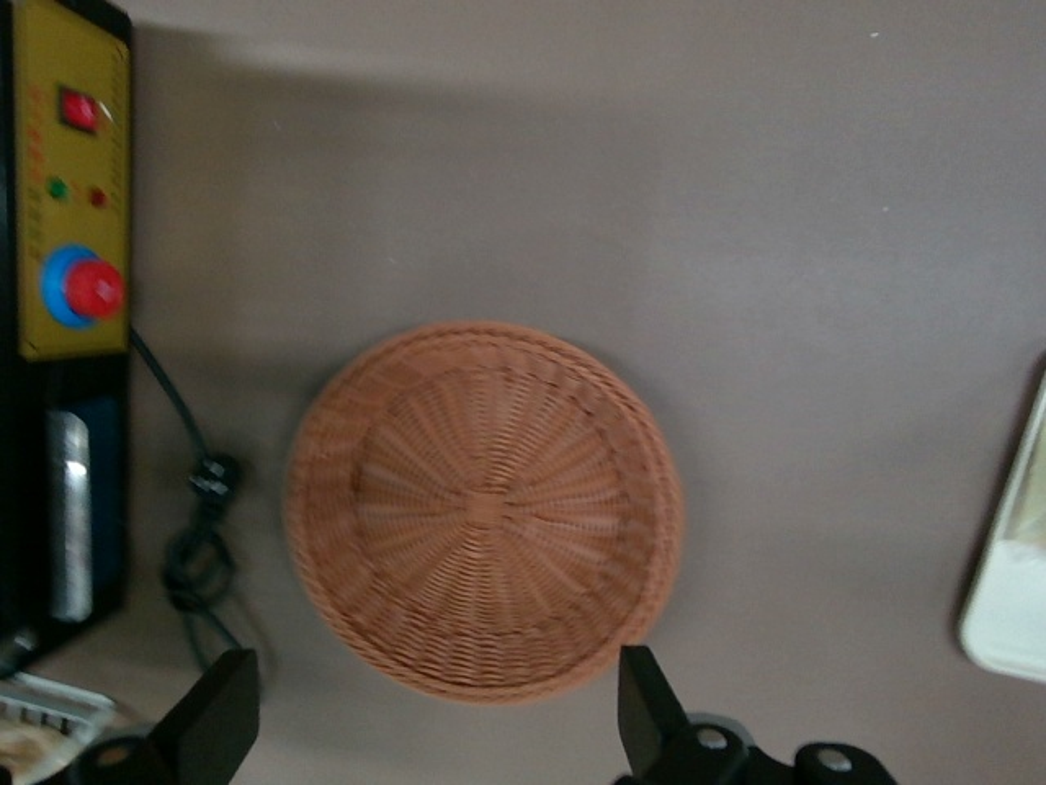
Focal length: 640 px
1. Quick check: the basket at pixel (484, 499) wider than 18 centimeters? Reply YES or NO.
YES
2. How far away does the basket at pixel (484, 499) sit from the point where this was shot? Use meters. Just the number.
0.509
